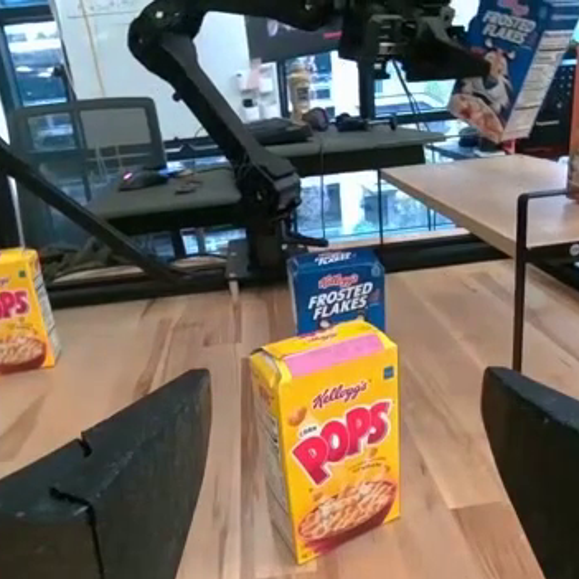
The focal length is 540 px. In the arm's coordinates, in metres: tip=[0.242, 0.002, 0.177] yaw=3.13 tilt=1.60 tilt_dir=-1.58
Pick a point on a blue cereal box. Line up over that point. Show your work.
Blue cereal box: at (334, 277)
Going straight down, the gripper lands: below the picture
Offset right in the picture: about 0.006 m
Offset up in the picture: about 0.312 m
Picture right, in the arm's axes = (cos(yaw), sin(yaw)) = (cos(3.13), sin(3.13)) = (-1.000, 0.012)
Picture up, in the arm's axes = (-sin(yaw), cos(yaw)) = (-0.012, -1.000)
Move = offset right * picture right + offset up * picture up = 0.006 * (-1.000, 0.012) + 0.312 * (-0.012, -1.000) = (-0.010, -0.312) m
New position = tip + move = (0.242, 0.002) + (-0.010, -0.312) = (0.232, -0.310) m
Length of the move = sqrt((-0.010)^2 + (-0.312)^2) = 0.312 m
Already lined up (within 0.02 m)? 0.312 >= 0.02, so no
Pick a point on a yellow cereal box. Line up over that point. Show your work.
Yellow cereal box: at (322, 371)
Going straight down, the gripper lands: below the picture
Offset right in the picture: about -0.008 m
Offset up in the picture: about 0.149 m
Picture right, in the arm's axes = (cos(yaw), sin(yaw)) = (cos(3.13), sin(3.13)) = (-1.000, 0.012)
Picture up, in the arm's axes = (-sin(yaw), cos(yaw)) = (-0.012, -1.000)
Move = offset right * picture right + offset up * picture up = -0.008 * (-1.000, 0.012) + 0.149 * (-0.012, -1.000) = (0.006, -0.149) m
New position = tip + move = (0.242, 0.002) + (0.006, -0.149) = (0.248, -0.147) m
Length of the move = sqrt(0.006^2 + (-0.149)^2) = 0.149 m
Already lined up (within 0.02 m)? 0.149 >= 0.02, so no
